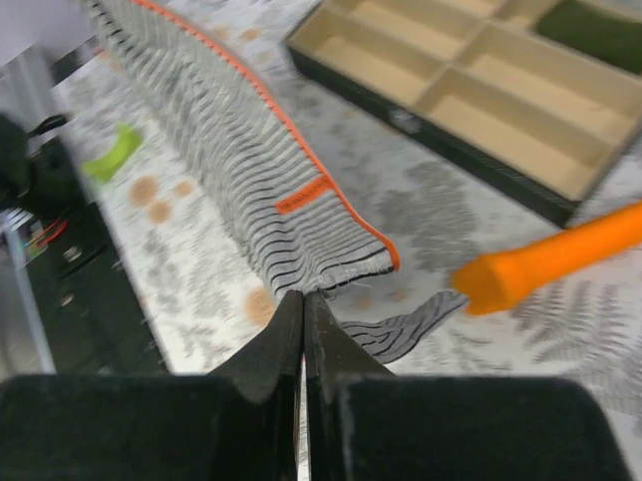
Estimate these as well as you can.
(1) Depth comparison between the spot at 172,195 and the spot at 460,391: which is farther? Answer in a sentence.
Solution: Checking the spot at 172,195 against the spot at 460,391, the farther from the camera turns out to be the spot at 172,195.
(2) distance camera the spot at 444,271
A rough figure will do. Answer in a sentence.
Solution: Along the camera's viewing axis, the spot at 444,271 is 395 millimeters out.
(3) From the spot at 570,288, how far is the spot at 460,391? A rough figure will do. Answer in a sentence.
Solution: Between the spot at 570,288 and the spot at 460,391, the distance is 388 millimeters.
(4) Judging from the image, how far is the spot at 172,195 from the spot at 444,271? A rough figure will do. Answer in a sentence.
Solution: The spot at 444,271 lies at a distance from the spot at 172,195 of about 314 millimeters.
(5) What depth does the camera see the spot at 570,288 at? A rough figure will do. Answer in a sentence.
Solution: Looking through the camera, the spot at 570,288 is about 366 millimeters away.
